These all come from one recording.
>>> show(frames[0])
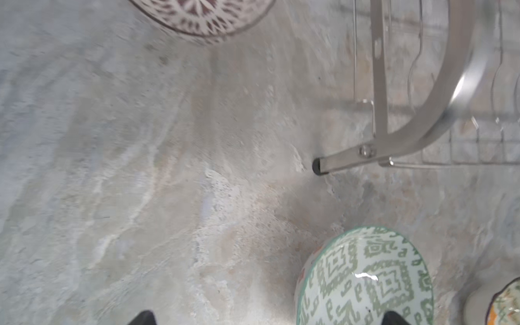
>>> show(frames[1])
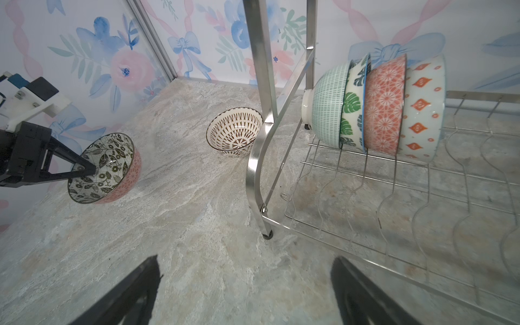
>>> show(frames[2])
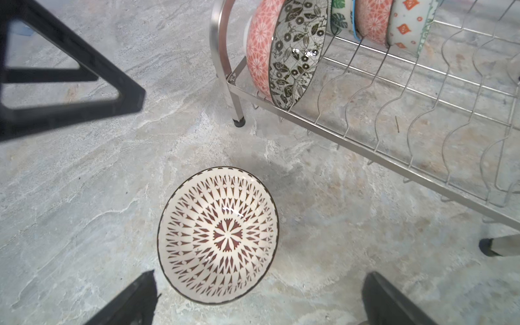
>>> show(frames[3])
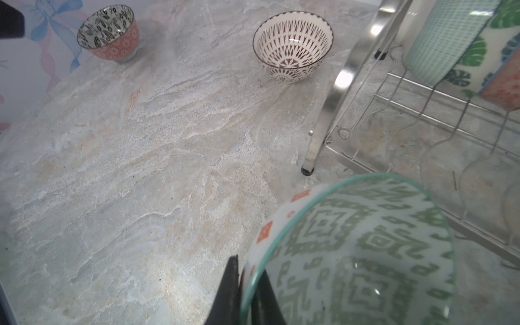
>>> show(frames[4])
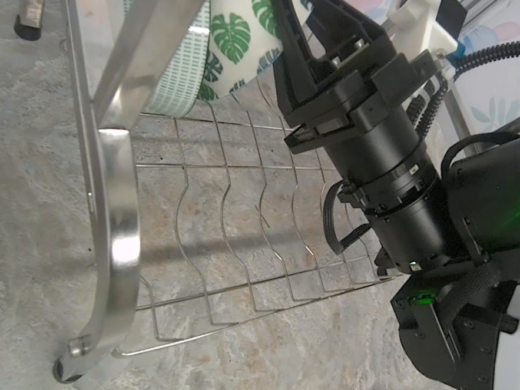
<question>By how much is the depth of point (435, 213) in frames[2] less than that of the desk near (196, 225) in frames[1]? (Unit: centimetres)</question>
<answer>7.3 centimetres</answer>
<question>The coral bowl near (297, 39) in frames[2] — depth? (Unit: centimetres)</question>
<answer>26.0 centimetres</answer>
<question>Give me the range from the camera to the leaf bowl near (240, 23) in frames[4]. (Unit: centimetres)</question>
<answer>23.5 centimetres</answer>
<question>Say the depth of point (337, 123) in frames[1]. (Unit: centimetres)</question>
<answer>22.5 centimetres</answer>
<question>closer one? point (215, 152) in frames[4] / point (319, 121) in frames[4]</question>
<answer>point (319, 121) in frames[4]</answer>
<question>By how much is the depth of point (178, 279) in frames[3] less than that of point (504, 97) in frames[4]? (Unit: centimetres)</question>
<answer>39.3 centimetres</answer>
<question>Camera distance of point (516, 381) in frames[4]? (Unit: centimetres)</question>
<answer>20.9 centimetres</answer>
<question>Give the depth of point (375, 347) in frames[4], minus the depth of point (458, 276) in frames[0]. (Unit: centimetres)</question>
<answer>11.0 centimetres</answer>
